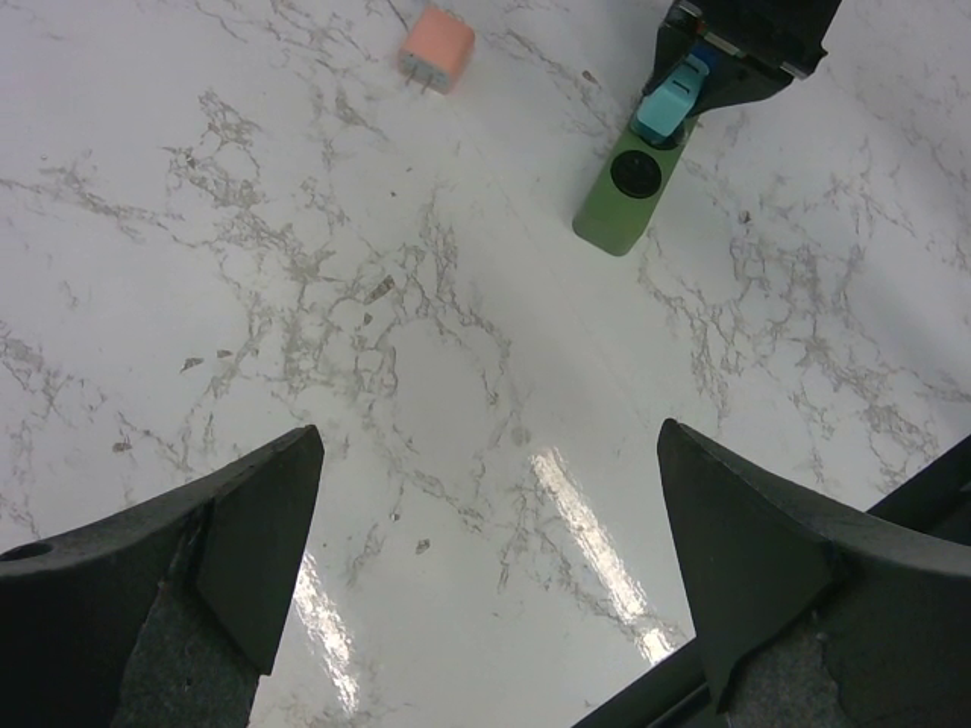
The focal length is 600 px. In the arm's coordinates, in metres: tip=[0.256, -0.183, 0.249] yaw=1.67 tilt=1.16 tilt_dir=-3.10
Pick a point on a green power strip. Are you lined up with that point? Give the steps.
Green power strip: at (612, 220)
Spot straight below the gripper: (439, 495)
Error right in the picture ≈ 0.111 m
Error up in the picture ≈ 0.182 m
Picture right, in the arm's axes = (cos(yaw), sin(yaw)) = (cos(1.67), sin(1.67)) = (-0.099, 0.995)
Picture up, in the arm's axes = (-sin(yaw), cos(yaw)) = (-0.995, -0.099)
Move = error right × picture right + error up × picture up = 0.111 × (-0.099, 0.995) + 0.182 × (-0.995, -0.099) = (-0.192, 0.092) m
Goal = tip + move = (0.256, -0.183) + (-0.192, 0.092) = (0.064, -0.091) m
Length of the move = √((-0.192)² + 0.092²) = 0.213 m
Lined up (within 0.02 m)? 0.213 ≥ 0.02, so no
